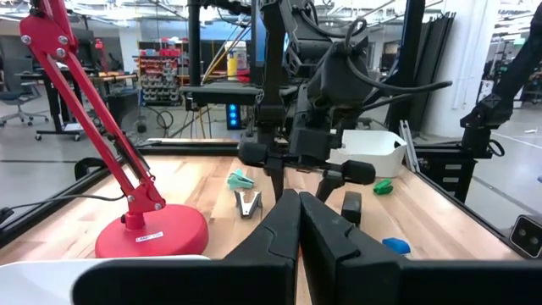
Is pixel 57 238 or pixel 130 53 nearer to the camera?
pixel 57 238

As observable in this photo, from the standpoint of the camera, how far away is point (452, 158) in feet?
2.774

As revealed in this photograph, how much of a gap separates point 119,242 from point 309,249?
33.9 centimetres

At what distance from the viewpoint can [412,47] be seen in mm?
703

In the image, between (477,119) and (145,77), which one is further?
(145,77)

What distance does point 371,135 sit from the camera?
720 millimetres

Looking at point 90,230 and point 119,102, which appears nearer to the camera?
point 90,230

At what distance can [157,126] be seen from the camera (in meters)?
3.296

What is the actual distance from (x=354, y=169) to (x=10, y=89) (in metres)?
4.724

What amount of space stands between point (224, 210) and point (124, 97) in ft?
11.304

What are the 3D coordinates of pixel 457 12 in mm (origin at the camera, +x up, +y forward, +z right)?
(1879, 3566, 2425)

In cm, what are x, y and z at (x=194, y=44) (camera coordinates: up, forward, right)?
(39.2, 96.8, -28.0)

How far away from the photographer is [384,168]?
1.917 ft

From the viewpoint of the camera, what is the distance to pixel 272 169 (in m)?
0.375

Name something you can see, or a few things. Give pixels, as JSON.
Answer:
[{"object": "small claw-shaped stapler remover", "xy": [246, 203]}]

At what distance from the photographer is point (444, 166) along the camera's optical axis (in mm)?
861

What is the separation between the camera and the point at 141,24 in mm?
3661

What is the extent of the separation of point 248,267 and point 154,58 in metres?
3.924
